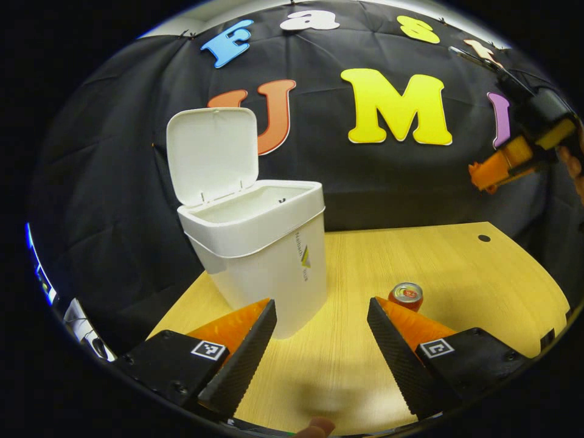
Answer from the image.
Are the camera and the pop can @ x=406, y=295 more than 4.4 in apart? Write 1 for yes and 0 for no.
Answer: 1
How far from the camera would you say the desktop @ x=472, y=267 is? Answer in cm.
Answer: 36.4 cm from the camera.
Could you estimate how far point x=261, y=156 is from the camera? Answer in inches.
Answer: Approximately 22.8 in.
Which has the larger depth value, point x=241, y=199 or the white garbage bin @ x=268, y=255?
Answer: Point x=241, y=199.
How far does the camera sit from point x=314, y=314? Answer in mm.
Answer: It's 377 mm away.
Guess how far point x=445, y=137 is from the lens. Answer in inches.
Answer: Maybe 16.7 in.
